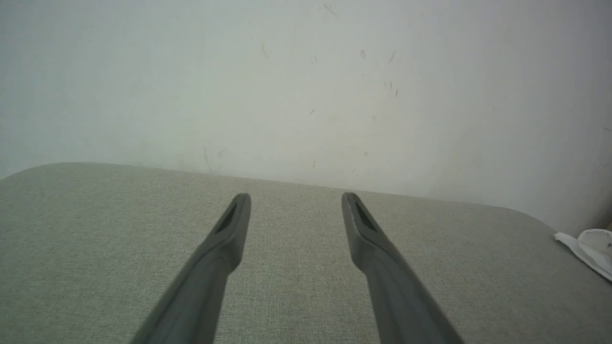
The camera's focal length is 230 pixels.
> For this photo, is the spot at pixel [399, 292] or the spot at pixel [79, 104] closer to the camera?
1: the spot at pixel [79, 104]
2: the spot at pixel [399, 292]
2: the spot at pixel [399, 292]
> Of the spot at pixel [125, 194] and the spot at pixel [186, 39], which is a longer way from the camera?
1: the spot at pixel [186, 39]
2: the spot at pixel [125, 194]
1: the spot at pixel [186, 39]
> Check whether the distance from the camera to the spot at pixel [119, 248] is below 0.1 m.
1: Yes
2: No
2: No
> The spot at pixel [192, 287] is how far from the camera?
1: 0.063 m
2: 0.298 m
3: 0.106 m
4: 0.178 m
1: 0.063 m
> The spot at pixel [297, 141]: less than 0.8 m from camera?
1: Yes
2: No
1: Yes
> Checking: how far is the spot at pixel [186, 39] from the spot at pixel [119, 248]?
1: 0.286 m
2: 0.878 m
3: 0.416 m
4: 0.604 m
3: 0.416 m
